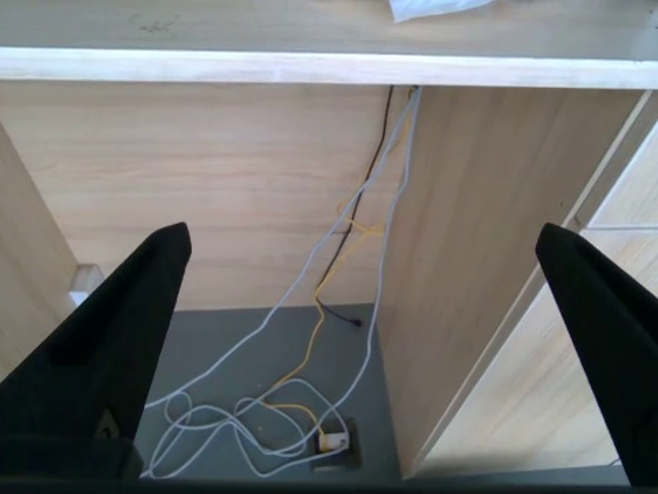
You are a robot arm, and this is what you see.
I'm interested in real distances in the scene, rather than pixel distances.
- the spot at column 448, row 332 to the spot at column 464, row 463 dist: 0.318 m
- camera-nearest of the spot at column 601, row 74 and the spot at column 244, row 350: the spot at column 601, row 74
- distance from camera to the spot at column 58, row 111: 0.787 m
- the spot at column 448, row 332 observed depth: 0.683 m
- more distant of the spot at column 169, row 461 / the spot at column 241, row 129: the spot at column 169, row 461
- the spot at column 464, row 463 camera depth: 0.835 m
